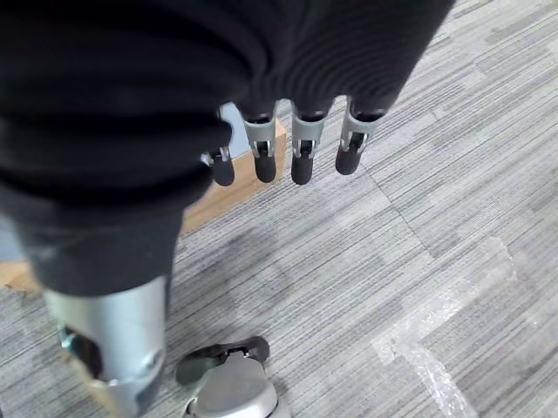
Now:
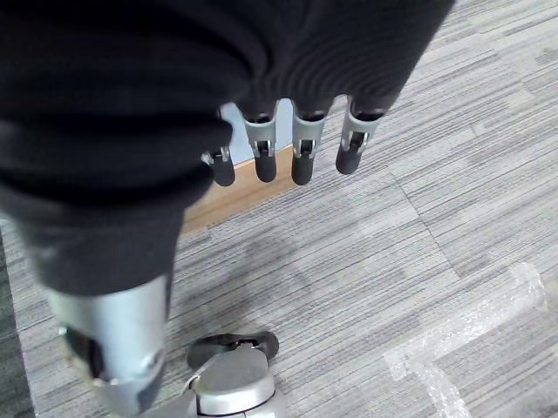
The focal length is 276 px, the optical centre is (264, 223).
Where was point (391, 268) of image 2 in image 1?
[370, 257]
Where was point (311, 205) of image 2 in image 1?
[287, 203]
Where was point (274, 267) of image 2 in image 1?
[255, 270]
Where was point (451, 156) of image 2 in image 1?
[415, 141]
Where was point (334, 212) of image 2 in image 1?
[310, 208]
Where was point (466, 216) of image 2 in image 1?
[435, 198]
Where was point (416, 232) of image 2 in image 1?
[390, 219]
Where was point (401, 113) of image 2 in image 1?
hidden
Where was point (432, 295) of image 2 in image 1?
[411, 278]
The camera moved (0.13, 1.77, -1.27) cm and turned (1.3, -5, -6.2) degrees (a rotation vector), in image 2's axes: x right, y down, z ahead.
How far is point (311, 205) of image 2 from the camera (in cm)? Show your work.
Match in image 1: (287, 203)
Lens distortion: small
With the camera's turn undone = (287, 203) rotated by (-1.3, 5, 6.2) degrees = (313, 213)
Shift in y = 213 - 205 = 8 px, too small to triangulate
Estimated depth ≈ 61.5 cm
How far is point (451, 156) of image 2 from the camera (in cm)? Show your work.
Match in image 1: (415, 141)
Lens distortion: small
With the camera's turn undone = (415, 141) rotated by (-1.3, 5, 6.2) degrees = (455, 162)
Shift in y = 162 - 156 = 6 px, too small to triangulate
Estimated depth ≈ 61.7 cm
